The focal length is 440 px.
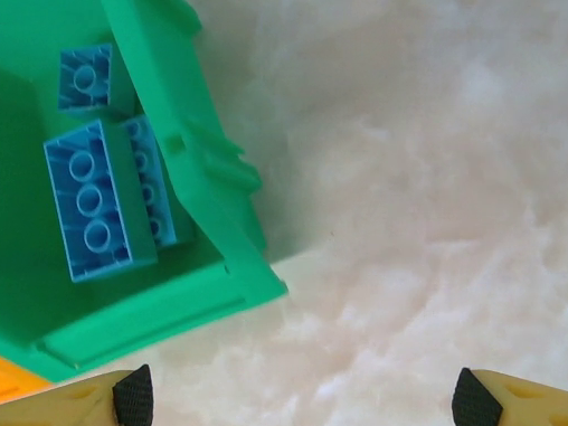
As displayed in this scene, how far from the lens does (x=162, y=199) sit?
0.668ft

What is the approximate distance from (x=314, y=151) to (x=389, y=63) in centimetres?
5.3

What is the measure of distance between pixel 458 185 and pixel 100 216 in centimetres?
15.5

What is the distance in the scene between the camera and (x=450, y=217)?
0.188 meters

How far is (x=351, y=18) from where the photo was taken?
0.208 meters

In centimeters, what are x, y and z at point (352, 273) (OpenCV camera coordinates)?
(3.1, 2.8, 19.9)

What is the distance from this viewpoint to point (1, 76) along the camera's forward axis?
0.791ft

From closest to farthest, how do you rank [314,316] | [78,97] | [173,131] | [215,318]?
[173,131], [215,318], [314,316], [78,97]

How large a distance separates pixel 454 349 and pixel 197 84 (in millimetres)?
169

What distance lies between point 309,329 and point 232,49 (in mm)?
144

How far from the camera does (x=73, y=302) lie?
0.218 meters

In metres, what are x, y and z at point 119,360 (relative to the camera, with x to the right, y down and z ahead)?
(-0.087, 0.078, 0.232)

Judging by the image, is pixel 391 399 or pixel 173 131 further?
pixel 391 399

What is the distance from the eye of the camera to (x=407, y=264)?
0.629ft

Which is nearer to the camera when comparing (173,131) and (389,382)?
(173,131)

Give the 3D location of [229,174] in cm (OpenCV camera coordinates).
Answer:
(-2.1, -1.5, 17.1)

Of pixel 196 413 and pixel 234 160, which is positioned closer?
pixel 234 160

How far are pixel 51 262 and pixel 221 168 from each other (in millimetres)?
114

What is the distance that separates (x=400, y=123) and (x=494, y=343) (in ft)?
0.338

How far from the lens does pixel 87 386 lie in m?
0.081

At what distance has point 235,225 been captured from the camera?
5.87 inches

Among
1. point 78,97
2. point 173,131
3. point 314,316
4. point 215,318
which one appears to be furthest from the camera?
point 78,97

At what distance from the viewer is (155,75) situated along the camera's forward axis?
0.478ft
